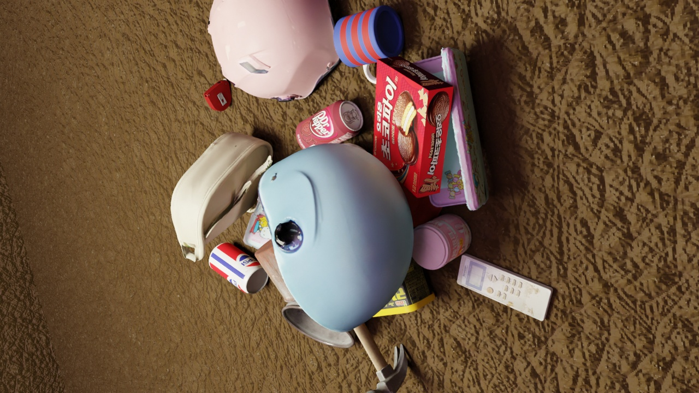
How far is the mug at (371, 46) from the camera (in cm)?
74.9
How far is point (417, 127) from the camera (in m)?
0.673
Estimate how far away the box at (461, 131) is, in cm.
67.9
